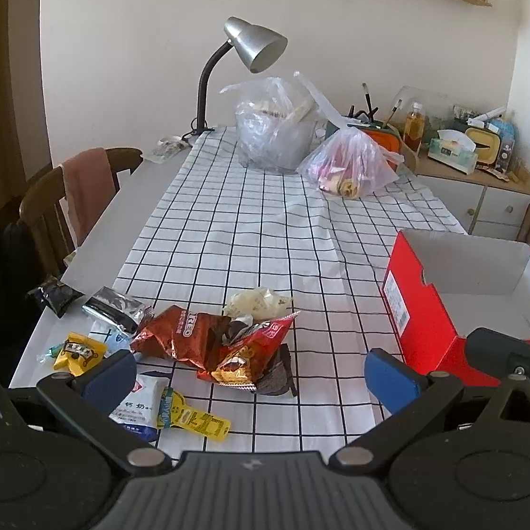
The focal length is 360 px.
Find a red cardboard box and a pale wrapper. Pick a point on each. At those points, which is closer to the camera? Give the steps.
Red cardboard box: pixel (431, 327), depth ≈ 35.6 cm
Pale wrapper: pixel (260, 302), depth ≈ 43.4 cm
Depths: 35.6 < 43.4
Closer: red cardboard box
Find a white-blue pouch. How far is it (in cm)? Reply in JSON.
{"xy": [141, 405], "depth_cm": 31.8}
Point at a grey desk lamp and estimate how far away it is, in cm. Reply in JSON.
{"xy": [255, 43], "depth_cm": 78.2}
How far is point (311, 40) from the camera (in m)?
1.02
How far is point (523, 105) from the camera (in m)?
1.01
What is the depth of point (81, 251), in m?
0.57
